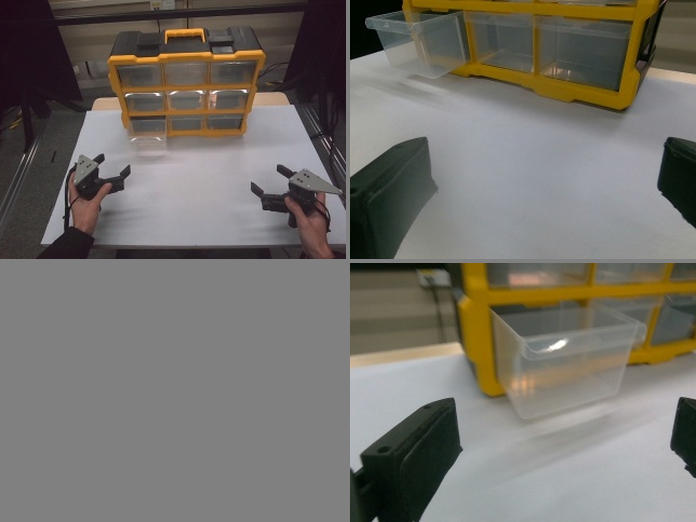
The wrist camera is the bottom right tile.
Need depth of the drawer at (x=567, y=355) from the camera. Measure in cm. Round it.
The drawer at (x=567, y=355) sits about 20 cm away.
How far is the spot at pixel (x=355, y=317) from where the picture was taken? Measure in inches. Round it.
Depth: 43 in.
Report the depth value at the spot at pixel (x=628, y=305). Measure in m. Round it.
Around 0.28 m.
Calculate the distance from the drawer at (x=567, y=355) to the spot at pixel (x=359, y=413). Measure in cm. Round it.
Just about 22 cm.
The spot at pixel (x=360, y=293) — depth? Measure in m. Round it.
Somewhere near 1.05 m.
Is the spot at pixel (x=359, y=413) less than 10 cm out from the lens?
No
